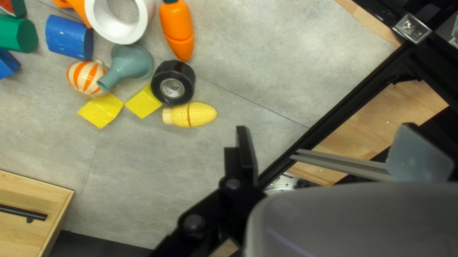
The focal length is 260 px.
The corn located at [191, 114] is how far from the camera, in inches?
14.5
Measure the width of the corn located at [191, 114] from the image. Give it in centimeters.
3.6
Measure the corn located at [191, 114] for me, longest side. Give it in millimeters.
80
